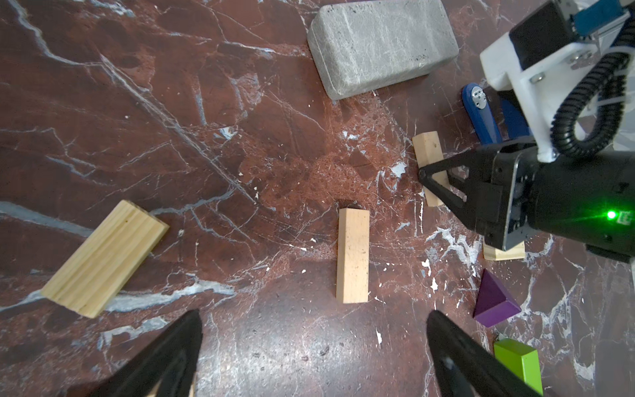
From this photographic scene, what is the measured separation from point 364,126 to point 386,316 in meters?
0.18

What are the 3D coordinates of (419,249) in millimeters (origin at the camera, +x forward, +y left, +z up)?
(241, -112, -52)

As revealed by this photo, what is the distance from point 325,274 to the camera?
19.8 cm

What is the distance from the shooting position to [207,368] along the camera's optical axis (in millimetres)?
158

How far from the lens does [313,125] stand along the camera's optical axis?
209 millimetres

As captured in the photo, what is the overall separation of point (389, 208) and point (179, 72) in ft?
0.71

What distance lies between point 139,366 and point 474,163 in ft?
0.73

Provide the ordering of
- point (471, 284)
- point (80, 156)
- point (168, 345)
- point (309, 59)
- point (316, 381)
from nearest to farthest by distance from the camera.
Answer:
point (168, 345), point (80, 156), point (316, 381), point (309, 59), point (471, 284)

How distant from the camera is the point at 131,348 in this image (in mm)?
145

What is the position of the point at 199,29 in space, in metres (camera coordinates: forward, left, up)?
(0.181, 0.095, 0.128)

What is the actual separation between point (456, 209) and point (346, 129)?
12.4 centimetres

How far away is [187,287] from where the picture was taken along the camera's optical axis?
0.16 m

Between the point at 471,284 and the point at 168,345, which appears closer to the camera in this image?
the point at 168,345

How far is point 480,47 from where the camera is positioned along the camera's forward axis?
32.1cm

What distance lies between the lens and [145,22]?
0.547 feet

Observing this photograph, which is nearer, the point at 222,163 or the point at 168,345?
the point at 168,345

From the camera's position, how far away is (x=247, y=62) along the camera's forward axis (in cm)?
19.2
